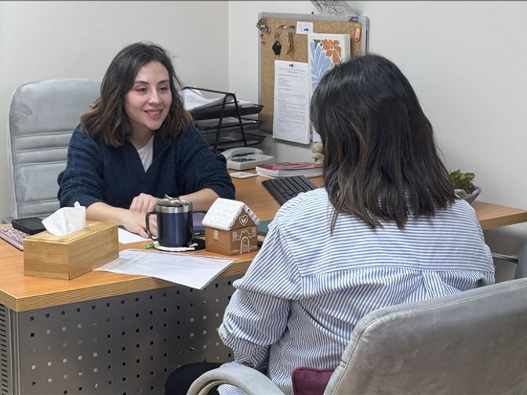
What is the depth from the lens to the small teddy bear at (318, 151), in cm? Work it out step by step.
Edges: (316, 141), (319, 164)
True size parallel to the image plane ~ 8.7 cm
Apparent size = sqrt((319 - 316)**2 + (164 - 141)**2) = 23 px
Focal length ~ 850 px
Distance from the camera = focal length * true size / apparent size = 850 * 8.7 / 23 = 321.5 cm
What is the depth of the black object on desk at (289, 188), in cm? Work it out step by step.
Edges: (261, 182), (317, 187)
True size parallel to the image plane ~ 19.3 cm
Apparent size = sqrt((317 - 261)**2 + (187 - 182)**2) = 56 px
Distance from the camera = focal length * true size / apparent size = 850 * 19.3 / 56 = 292.9 cm
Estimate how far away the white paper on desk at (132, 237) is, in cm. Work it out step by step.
Edges: (118, 228), (150, 240)
True size parallel to the image plane ~ 9.3 cm
Apparent size = sqrt((150 - 118)**2 + (240 - 228)**2) = 34 px
Distance from the camera = focal length * true size / apparent size = 850 * 9.3 / 34 = 232.5 cm
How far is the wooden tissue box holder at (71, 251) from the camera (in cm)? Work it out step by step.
Edges: (23, 264), (119, 242)
True size parallel to the image plane ~ 22.4 cm
Apparent size = sqrt((119 - 23)**2 + (264 - 242)**2) = 98 px
Distance from the camera = focal length * true size / apparent size = 850 * 22.4 / 98 = 194.3 cm
